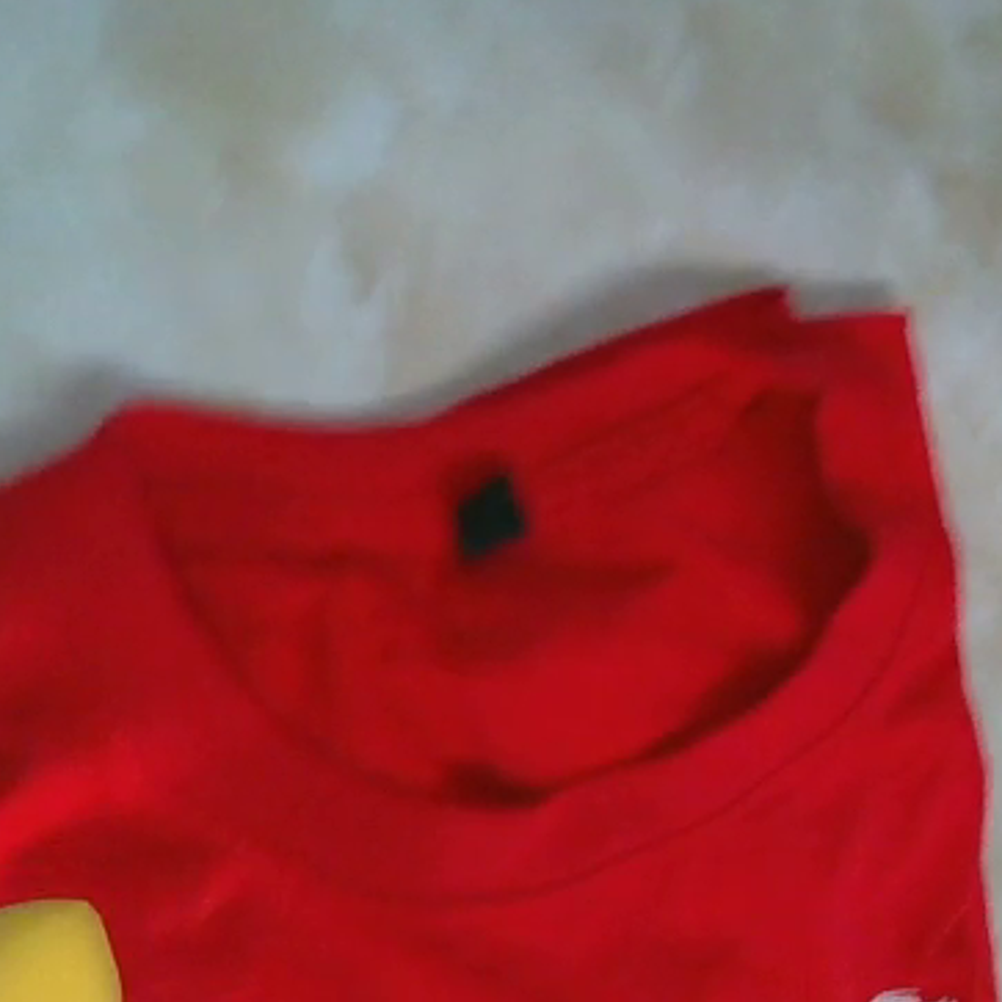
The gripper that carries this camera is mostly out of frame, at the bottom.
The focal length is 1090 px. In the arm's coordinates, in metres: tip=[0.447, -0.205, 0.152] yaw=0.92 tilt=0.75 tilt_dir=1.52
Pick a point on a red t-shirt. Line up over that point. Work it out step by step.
Red t-shirt: pixel (501, 760)
Spot straight below the gripper: (228, 728)
Offset right in the picture ~ 0.052 m
Offset up in the picture ~ -0.013 m
Picture right, in the arm's axes = (cos(yaw), sin(yaw)) = (cos(0.92), sin(0.92)) = (0.606, 0.796)
Picture up, in the arm's axes = (-sin(yaw), cos(yaw)) = (-0.796, 0.606)
Move = offset right * picture right + offset up * picture up = 0.052 * (0.606, 0.796) + (-0.013) * (-0.796, 0.606) = (0.042, 0.034) m
New position = tip + move = (0.447, -0.205) + (0.042, 0.034) = (0.489, -0.171) m
Length of the move = sqrt(0.042**2 + 0.034**2) = 0.054 m
Lined up to begin with (within 0.02 m)? 0.054 >= 0.02, so no
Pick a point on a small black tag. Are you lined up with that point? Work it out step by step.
Small black tag: pixel (487, 520)
Spot straight below the gripper: (228, 728)
Offset right in the picture ~ 0.049 m
Offset up in the picture ~ 0.036 m
Picture right, in the arm's axes = (cos(yaw), sin(yaw)) = (cos(0.92), sin(0.92)) = (0.606, 0.796)
Picture up, in the arm's axes = (-sin(yaw), cos(yaw)) = (-0.796, 0.606)
Move = offset right * picture right + offset up * picture up = 0.049 * (0.606, 0.796) + 0.036 * (-0.796, 0.606) = (0.001, 0.061) m
New position = tip + move = (0.447, -0.205) + (0.001, 0.061) = (0.448, -0.144) m
Length of the move = sqrt(0.001**2 + 0.061**2) = 0.061 m
Lined up (within 0.02 m)? 0.061 >= 0.02, so no
